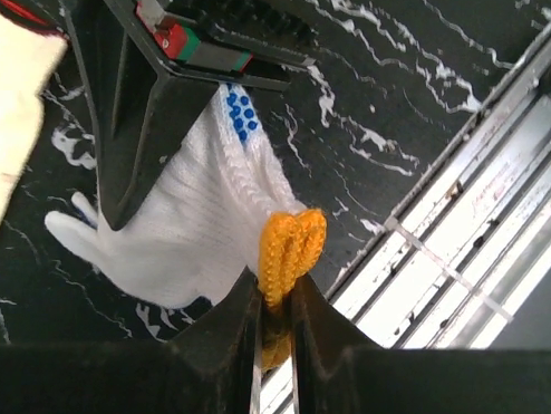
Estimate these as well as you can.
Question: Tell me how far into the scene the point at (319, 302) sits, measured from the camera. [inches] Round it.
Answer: around 4 inches

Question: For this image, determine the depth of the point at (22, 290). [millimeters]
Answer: around 274 millimeters

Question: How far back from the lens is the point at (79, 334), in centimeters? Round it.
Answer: around 27 centimeters

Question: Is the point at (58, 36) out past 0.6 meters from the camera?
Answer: no

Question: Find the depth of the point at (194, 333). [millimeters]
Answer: around 86 millimeters

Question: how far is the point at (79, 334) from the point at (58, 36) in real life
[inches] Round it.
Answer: around 8 inches

